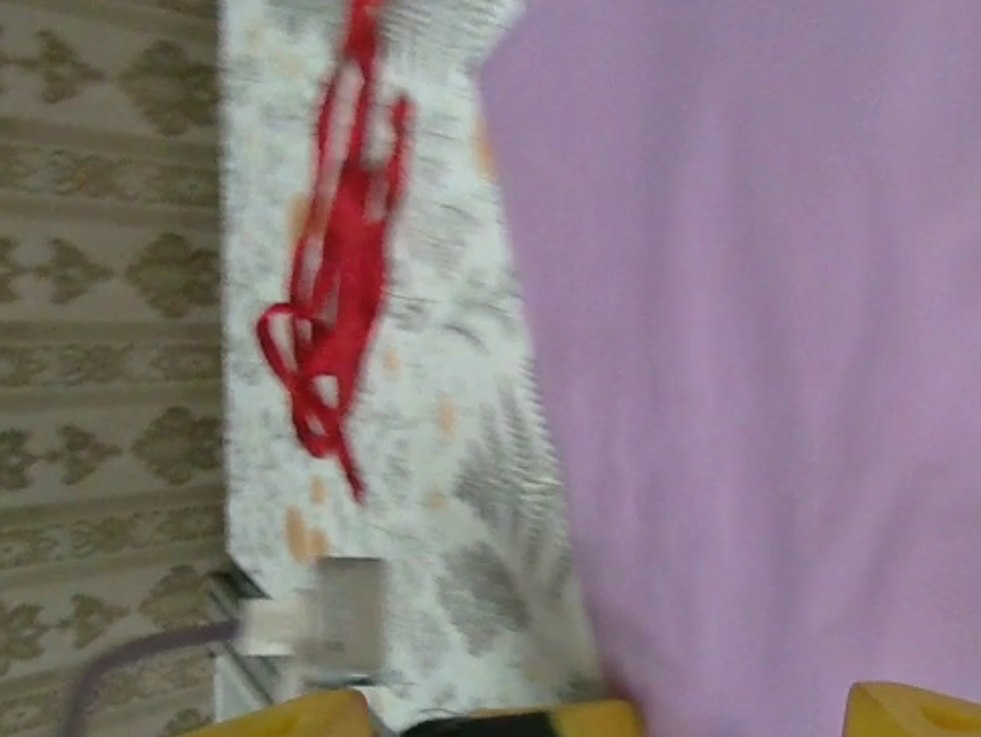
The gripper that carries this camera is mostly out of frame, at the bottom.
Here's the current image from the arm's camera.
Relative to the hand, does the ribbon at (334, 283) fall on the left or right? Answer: left
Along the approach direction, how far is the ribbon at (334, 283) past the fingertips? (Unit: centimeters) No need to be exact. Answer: 34 centimeters
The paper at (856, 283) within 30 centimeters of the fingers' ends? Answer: yes
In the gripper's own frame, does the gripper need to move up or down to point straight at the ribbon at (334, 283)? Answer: down
